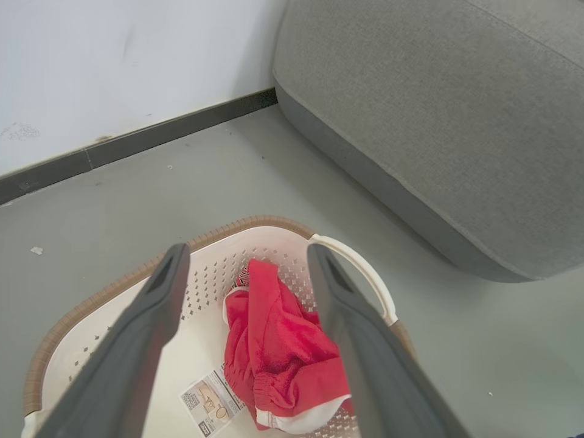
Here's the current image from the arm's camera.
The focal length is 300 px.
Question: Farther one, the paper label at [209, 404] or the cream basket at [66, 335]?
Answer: paper label

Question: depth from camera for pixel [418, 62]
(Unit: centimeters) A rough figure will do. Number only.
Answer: 39

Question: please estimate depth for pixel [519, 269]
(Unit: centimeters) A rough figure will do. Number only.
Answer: 42

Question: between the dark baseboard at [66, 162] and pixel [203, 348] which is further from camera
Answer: dark baseboard at [66, 162]

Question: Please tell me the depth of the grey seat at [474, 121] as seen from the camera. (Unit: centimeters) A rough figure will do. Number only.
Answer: 37

